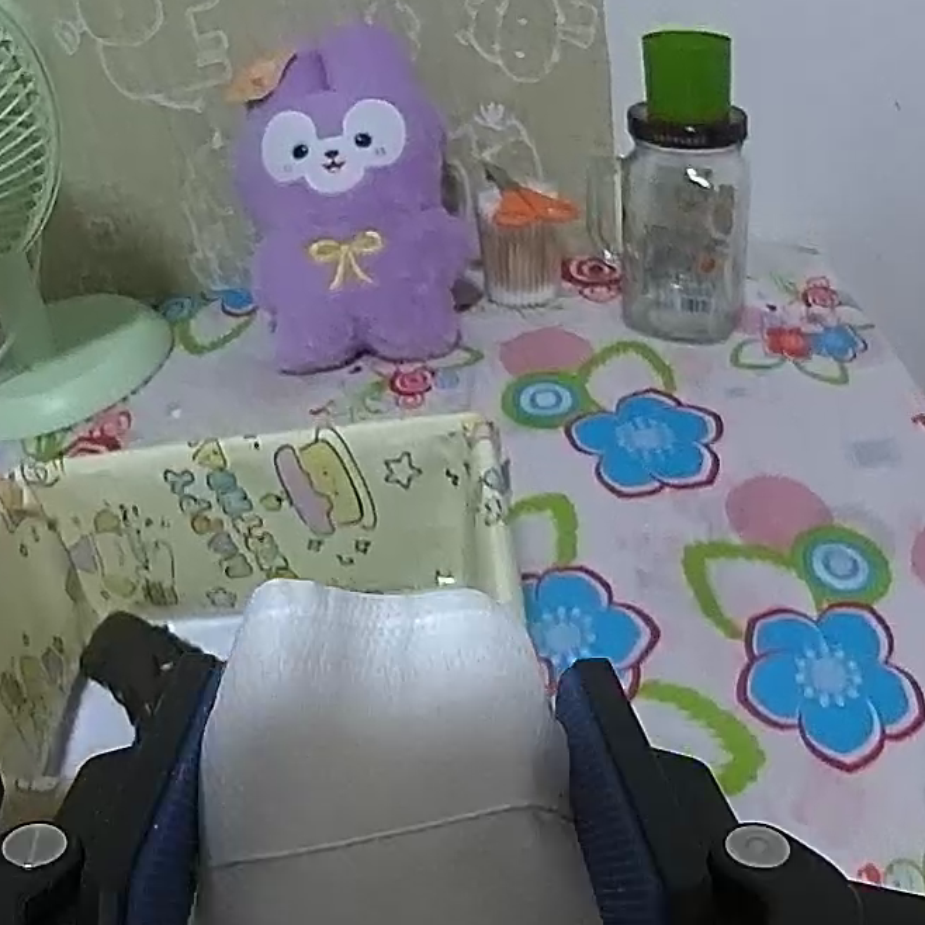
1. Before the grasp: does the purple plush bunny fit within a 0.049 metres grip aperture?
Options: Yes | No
No
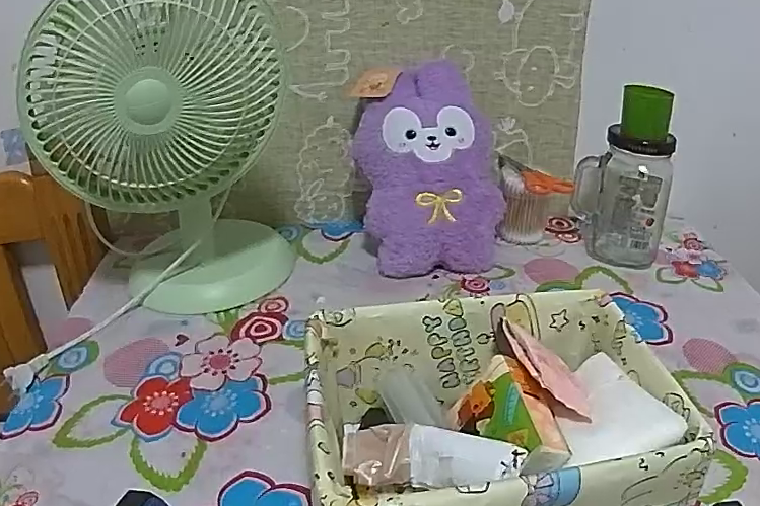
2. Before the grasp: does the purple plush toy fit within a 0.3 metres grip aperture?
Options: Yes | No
Yes
